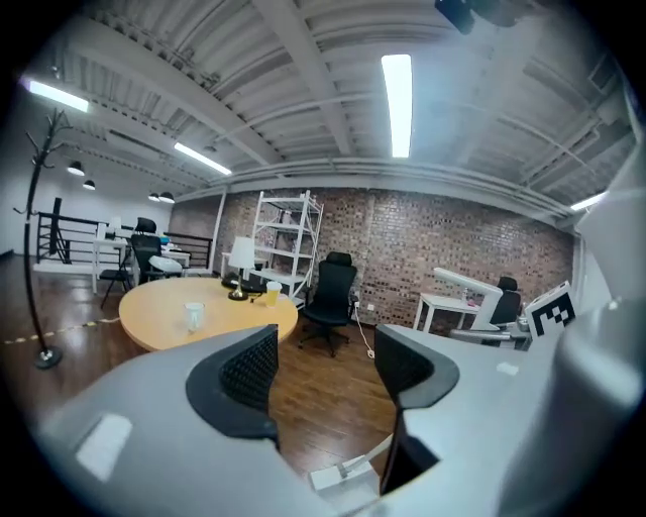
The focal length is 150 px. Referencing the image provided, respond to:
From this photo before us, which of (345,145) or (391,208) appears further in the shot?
(391,208)

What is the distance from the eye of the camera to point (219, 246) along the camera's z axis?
379.7cm

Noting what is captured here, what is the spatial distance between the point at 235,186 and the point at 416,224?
4.478 m

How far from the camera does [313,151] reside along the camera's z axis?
100.28 inches

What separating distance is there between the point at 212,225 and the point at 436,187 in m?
5.523

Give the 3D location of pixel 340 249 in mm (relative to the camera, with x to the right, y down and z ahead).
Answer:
(258, -89, 2594)

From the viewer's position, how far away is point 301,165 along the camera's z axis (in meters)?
2.525

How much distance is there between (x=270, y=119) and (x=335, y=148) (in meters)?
1.188

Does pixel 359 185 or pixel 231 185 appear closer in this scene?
pixel 359 185

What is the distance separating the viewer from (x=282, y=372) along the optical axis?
1.146m

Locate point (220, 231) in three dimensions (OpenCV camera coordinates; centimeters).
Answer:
(-299.9, -66.8, 382.4)

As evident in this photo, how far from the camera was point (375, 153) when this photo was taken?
2.266 meters

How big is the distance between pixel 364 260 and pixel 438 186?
1754mm

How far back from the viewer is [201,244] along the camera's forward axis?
375.5cm

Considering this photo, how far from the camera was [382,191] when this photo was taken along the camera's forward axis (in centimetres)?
239.4

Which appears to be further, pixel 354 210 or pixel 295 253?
pixel 354 210

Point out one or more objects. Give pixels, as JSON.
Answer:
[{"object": "pan", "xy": [343, 471]}]

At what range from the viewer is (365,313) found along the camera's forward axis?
7.755 ft
